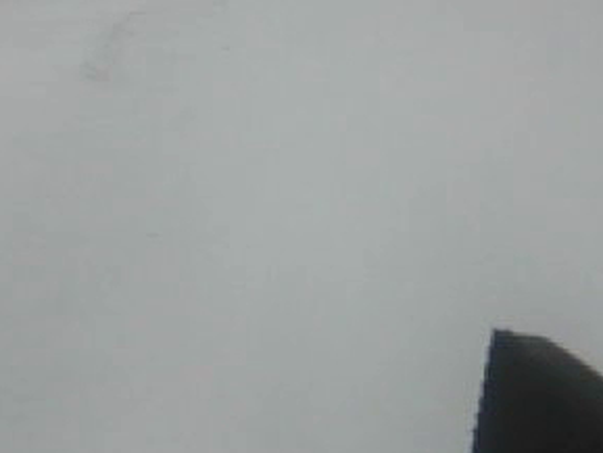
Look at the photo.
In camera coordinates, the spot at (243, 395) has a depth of 15.6 in.
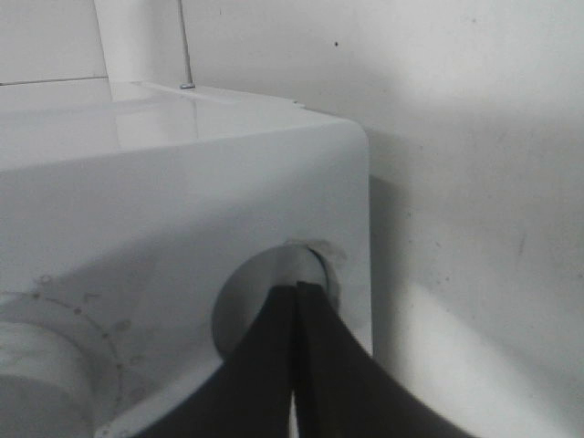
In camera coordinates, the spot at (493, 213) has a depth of 4.2 in.
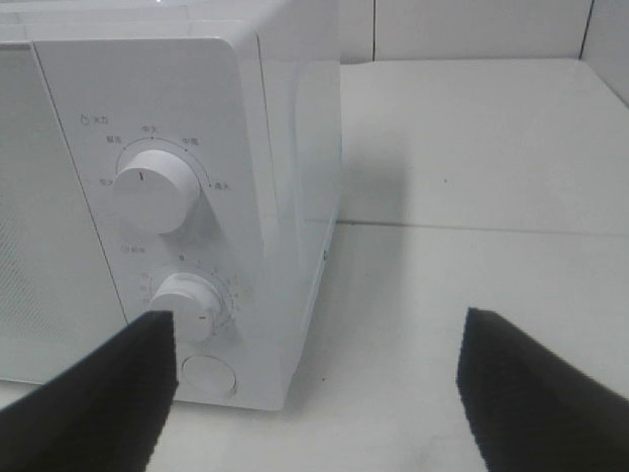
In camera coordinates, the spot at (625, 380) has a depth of 14.4 in.
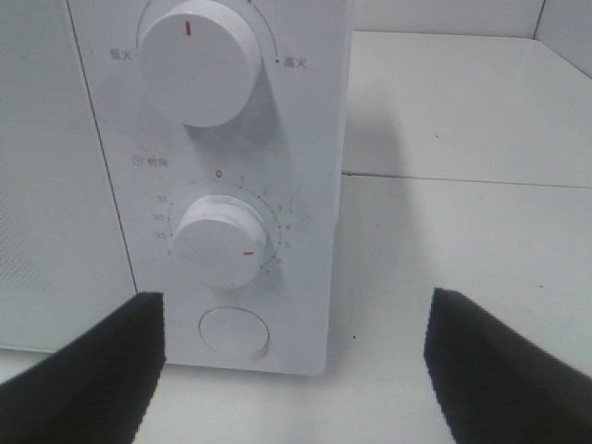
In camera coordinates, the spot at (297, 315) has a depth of 8.8 in.
